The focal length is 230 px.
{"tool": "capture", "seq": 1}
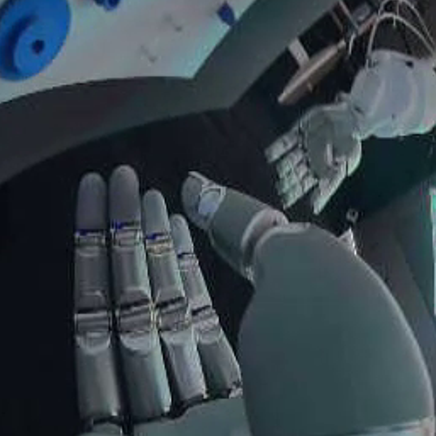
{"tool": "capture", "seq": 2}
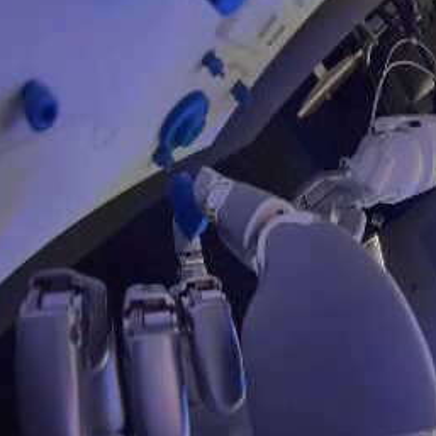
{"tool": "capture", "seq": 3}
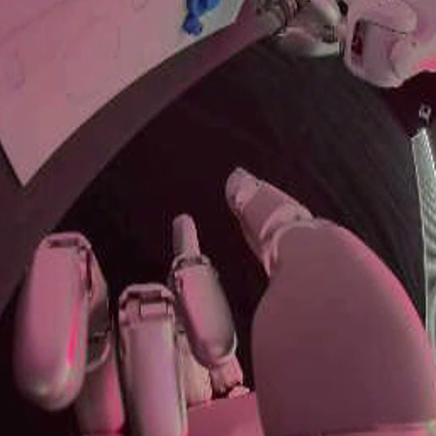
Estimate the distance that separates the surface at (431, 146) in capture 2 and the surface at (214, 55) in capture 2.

My estimate is 321 millimeters.

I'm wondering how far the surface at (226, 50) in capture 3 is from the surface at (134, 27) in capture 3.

Best guess: 328 millimeters.

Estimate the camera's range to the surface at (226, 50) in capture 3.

Its depth is about 468 millimeters.

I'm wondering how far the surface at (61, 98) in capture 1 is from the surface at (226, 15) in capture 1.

Close to 226 millimeters.

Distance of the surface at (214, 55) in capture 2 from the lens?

Depth: 183 millimeters.

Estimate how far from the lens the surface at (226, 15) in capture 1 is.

Roughly 287 millimeters from the viewpoint.

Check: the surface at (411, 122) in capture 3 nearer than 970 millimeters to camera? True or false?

false

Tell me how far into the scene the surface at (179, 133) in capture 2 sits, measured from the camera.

It's about 228 millimeters away.

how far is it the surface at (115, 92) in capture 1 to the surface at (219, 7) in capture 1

166 millimeters

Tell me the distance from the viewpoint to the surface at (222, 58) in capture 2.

Roughly 202 millimeters.

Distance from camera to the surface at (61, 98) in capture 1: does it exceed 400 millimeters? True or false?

false

